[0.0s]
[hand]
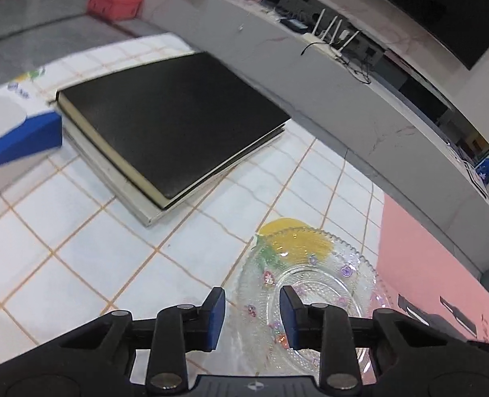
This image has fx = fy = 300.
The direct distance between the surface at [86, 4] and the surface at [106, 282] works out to 76 inches.
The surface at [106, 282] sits 6 inches from the camera.
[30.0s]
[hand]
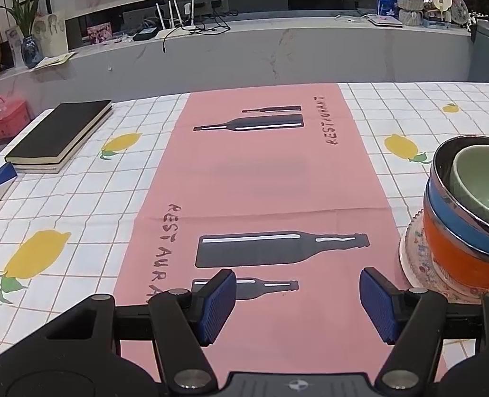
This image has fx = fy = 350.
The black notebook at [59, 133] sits 23 inches from the camera.
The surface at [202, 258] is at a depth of 14 inches.
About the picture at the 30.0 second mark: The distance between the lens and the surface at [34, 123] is 28 inches.
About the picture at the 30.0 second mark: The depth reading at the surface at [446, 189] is 9 inches.
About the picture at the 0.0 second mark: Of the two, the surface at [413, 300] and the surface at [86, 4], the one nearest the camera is the surface at [413, 300].
